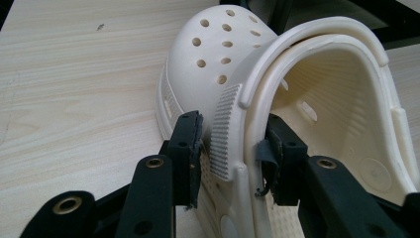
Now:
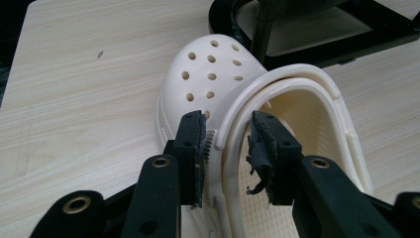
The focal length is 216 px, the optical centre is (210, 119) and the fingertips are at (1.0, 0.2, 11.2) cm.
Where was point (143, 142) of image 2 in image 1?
[141, 118]
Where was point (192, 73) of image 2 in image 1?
[205, 40]
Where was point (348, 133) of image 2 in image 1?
[394, 108]
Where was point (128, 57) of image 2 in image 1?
[131, 31]
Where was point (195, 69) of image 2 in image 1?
[208, 36]
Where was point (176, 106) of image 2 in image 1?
[185, 73]
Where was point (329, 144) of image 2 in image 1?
[367, 121]
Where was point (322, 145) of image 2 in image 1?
[356, 124]
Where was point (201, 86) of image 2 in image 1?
[215, 53]
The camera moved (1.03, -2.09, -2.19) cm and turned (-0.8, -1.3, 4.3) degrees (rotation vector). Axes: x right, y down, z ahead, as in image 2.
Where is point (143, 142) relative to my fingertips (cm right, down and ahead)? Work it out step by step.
Same point in image 1: (141, 118)
Lens distortion: small
Without the rotation = (141, 118) rotated by (0.8, 1.3, -4.3) degrees = (146, 120)
Shift in y = 120 - 142 = -22 px
Pixels from centre = 120 - 119 = 1 px
Depth = (focal length * move down - pixels from centre * move ahead) / shift = (216 * (-2.09) - 1 * (-2.19)) / (-22) = (-451.44 - (-2.19)) / (-22) = -449.25 / (-22) = 20.4 cm
Right of the camera = (x - centre x) * depth / focal length = (143 - 210) * 20.4 / 216 = -6.3 cm
Down from the camera = (y - centre y) * depth / focal length = (142 - 119) * 20.4 / 216 = 2.2 cm
From the fingertips = (right, down, depth) - fingertips = (-6.3, 2.2, 20.4) - (1.0, 0.2, 11.2) = (-7.3, 2.0, 9.2) cm
Between the fingers? no
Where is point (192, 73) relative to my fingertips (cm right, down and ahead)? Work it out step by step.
Same point in image 1: (205, 40)
Lens distortion: small
Without the rotation = (205, 40) rotated by (0.8, 1.3, -4.3) degrees = (204, 37)
Shift in y = 37 - 73 = -36 px
Pixels from centre = 37 - 119 = -82 px
Depth = (focal length * move down - pixels from centre * move ahead) / shift = (216 * (-2.09) - (-82) * (-2.19)) / (-36) = (-451.44 - 179.58) / (-36) = -631.02 / (-36) = 17.5 cm
Right of the camera = (x - centre x) * depth / focal length = (192 - 210) * 17.5 / 216 = -1.5 cm
Down from the camera = (y - centre y) * depth / focal length = (73 - 119) * 17.5 / 216 = -3.7 cm
From the fingertips = (right, down, depth) - fingertips = (-1.5, -3.7, 17.5) - (1.0, 0.2, 11.2) = (-2.5, -3.9, 6.3) cm
Between the fingers? no
